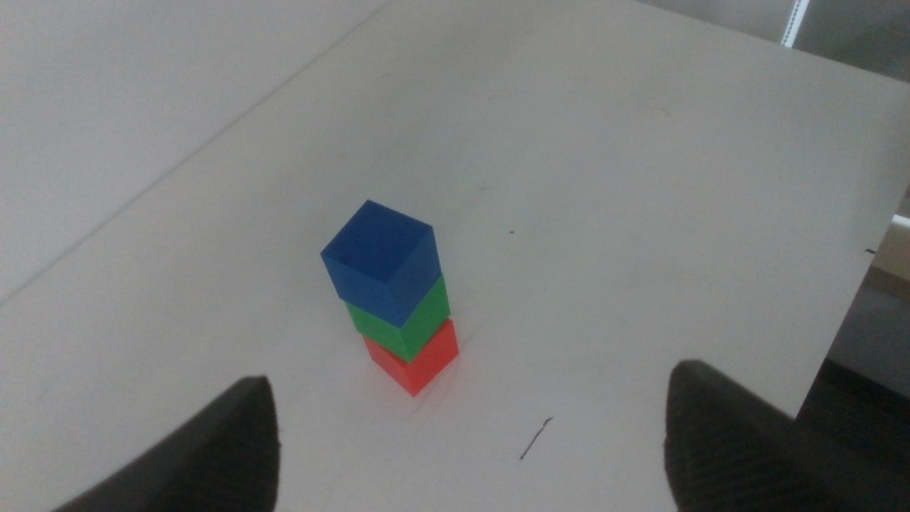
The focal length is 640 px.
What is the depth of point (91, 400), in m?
0.548
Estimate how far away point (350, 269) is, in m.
0.382
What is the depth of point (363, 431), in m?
0.489
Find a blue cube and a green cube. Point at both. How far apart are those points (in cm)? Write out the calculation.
Blue cube: pixel (380, 258), depth ≈ 37.8 cm
Green cube: pixel (405, 339), depth ≈ 42.4 cm
Difference across the image ≈ 5.5 cm
Depth difference = 42.4 − 37.8 = 4.6 cm
Total distance = √(difference across the image² + depth difference²) = √(5.5² + 4.6²) = 7.2 cm
